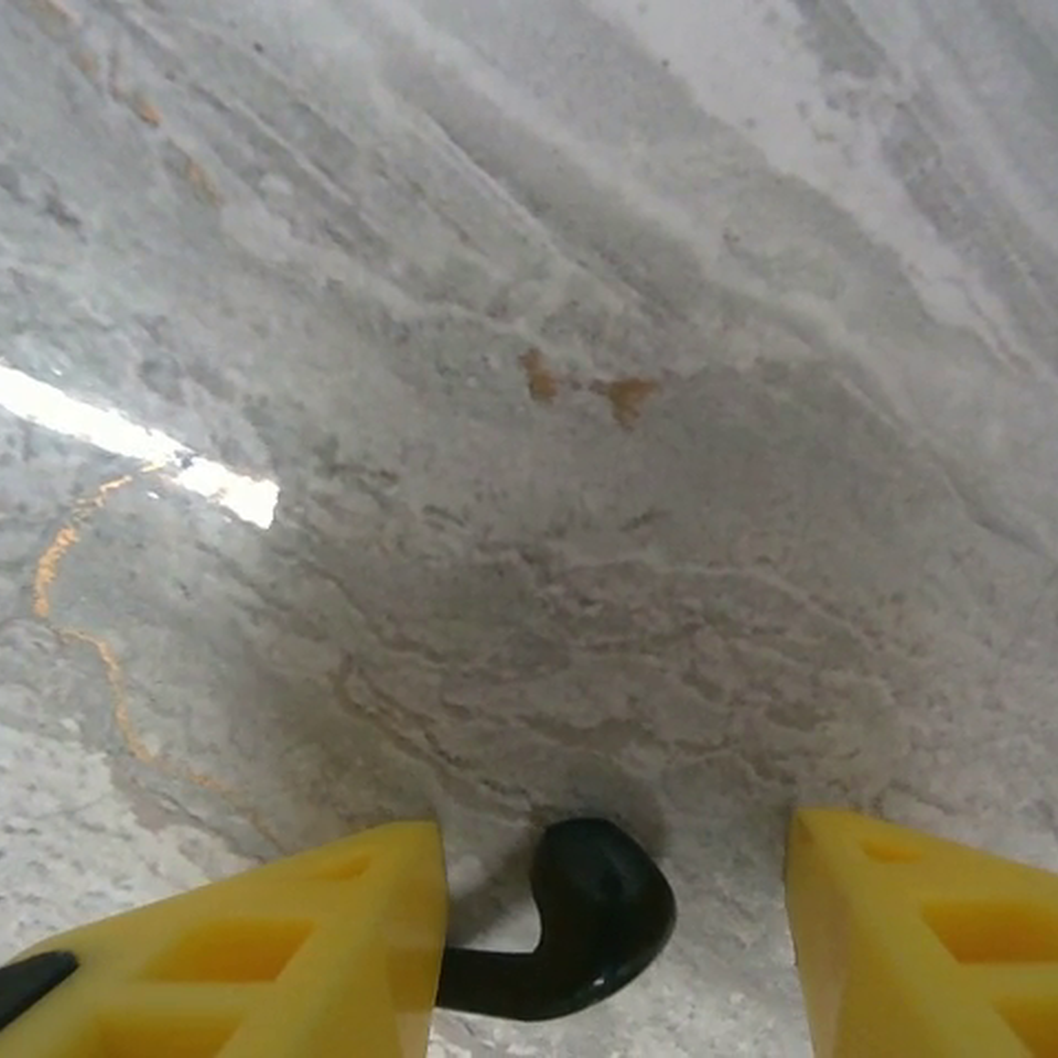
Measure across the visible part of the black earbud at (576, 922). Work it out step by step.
Real span ≈ 2.5 cm
Edges: (496, 1017), (640, 847)
Span in pixels = √((640 − 496)² + (1017 − 847)²) = 223 px
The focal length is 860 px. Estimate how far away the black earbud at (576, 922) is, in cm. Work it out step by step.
Distance from the camera = focal length × real span ÷ span in pixels = 860 × 2.5 ÷ 223 = 9.6 cm
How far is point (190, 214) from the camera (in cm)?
6.8
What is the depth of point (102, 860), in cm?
9.1
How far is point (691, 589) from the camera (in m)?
0.08
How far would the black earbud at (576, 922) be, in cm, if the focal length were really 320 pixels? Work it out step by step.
Distance from the camera = focal length × real span ÷ span in pixels = 320 × 2.5 ÷ 223 = 3.6 cm
